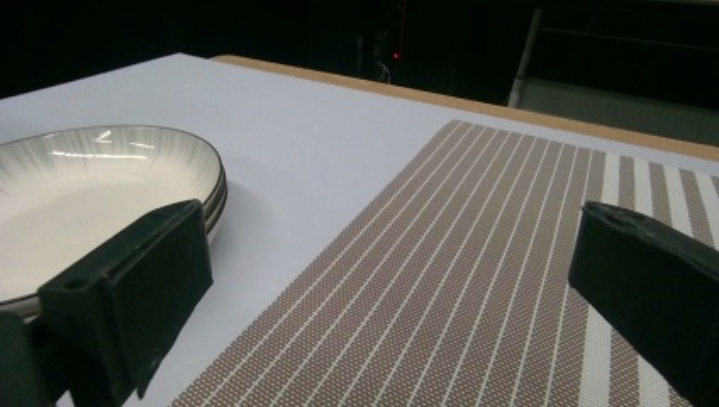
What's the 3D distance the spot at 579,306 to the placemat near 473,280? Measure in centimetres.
5.6 centimetres

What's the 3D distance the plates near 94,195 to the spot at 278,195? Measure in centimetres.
13.0 centimetres

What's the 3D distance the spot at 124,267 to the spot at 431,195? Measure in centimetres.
24.4 centimetres

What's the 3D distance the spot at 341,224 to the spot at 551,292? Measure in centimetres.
13.6 centimetres

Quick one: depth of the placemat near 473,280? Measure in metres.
0.214 metres

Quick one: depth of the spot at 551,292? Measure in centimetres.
20.7 centimetres

